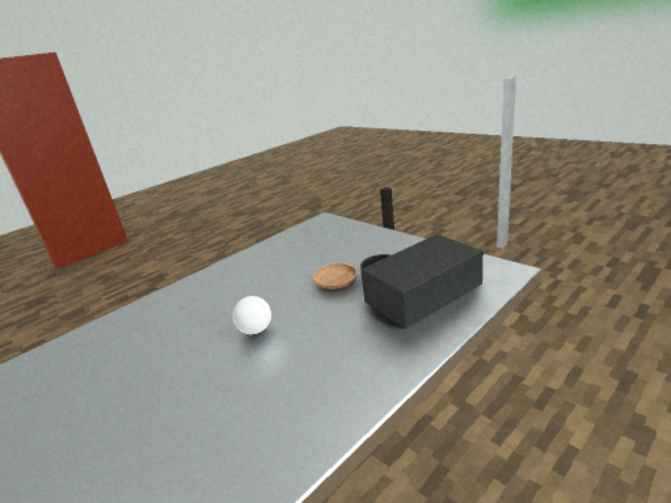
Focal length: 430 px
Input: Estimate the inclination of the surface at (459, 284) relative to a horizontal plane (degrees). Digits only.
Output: 90
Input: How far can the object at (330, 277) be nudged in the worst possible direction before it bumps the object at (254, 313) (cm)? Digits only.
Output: 10.9
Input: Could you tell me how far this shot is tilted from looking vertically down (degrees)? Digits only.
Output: 64
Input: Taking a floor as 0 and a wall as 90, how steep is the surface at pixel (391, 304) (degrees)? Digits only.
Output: 90
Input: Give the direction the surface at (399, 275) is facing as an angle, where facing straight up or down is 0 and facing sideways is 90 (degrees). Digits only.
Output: 0
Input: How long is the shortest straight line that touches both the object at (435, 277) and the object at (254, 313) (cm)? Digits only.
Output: 14.8
